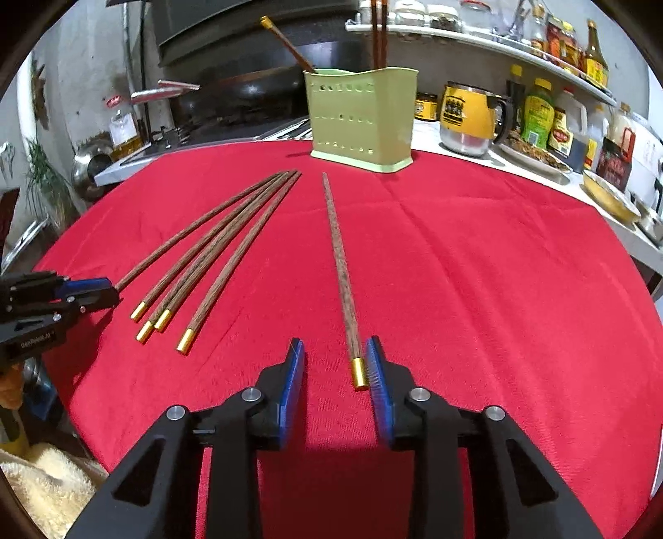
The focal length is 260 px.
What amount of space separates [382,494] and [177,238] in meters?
0.26

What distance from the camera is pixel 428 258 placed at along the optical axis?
7.07 inches

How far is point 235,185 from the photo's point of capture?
0.949 ft

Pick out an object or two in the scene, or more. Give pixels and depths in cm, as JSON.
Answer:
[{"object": "yellow mug", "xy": [468, 120], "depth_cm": 31.5}]

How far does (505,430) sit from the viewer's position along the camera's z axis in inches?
2.12

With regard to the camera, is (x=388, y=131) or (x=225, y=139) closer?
(x=388, y=131)

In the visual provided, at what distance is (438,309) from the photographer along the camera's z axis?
0.484ft

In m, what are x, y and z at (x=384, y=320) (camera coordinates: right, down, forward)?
(0.029, 0.022, 0.144)

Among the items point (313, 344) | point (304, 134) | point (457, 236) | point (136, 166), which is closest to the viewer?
point (313, 344)

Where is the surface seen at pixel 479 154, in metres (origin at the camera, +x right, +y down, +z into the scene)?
(0.257, -0.228, 0.357)

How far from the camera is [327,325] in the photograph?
144 millimetres

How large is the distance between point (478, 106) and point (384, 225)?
0.32 metres

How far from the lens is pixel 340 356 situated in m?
0.13

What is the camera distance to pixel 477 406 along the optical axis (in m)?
0.10

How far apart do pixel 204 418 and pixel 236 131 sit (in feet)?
2.17

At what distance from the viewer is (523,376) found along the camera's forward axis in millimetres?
110

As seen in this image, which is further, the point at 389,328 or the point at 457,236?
the point at 457,236

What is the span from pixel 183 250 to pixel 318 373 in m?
0.17
